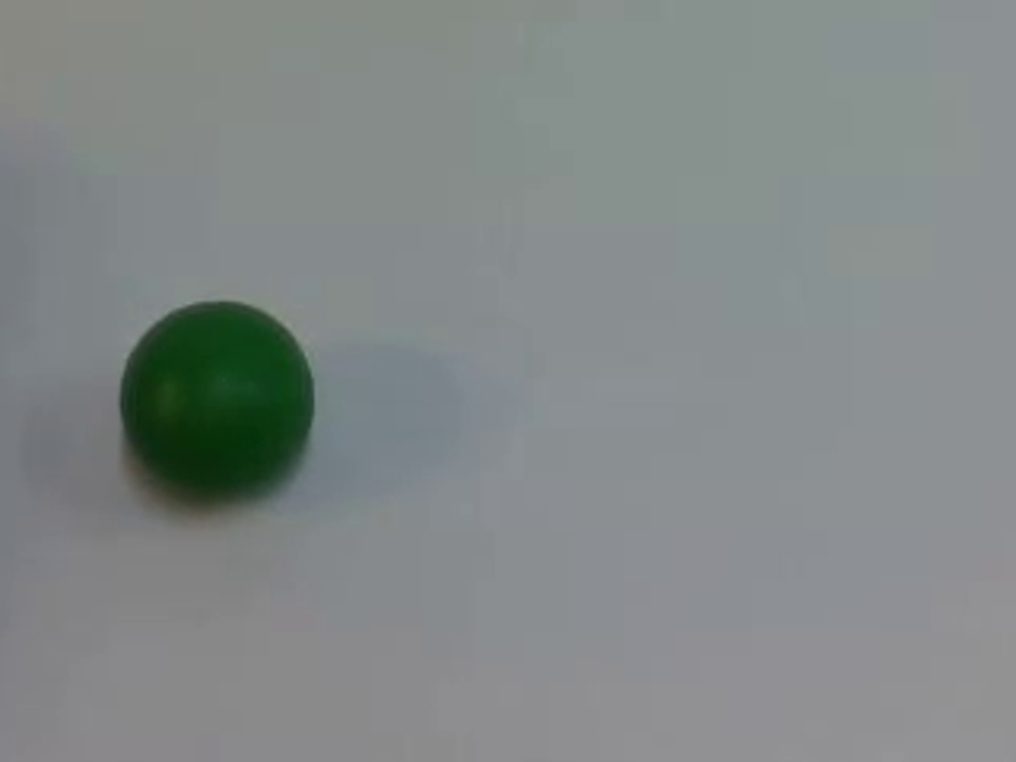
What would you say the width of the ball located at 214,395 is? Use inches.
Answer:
It's about 1.7 inches across.
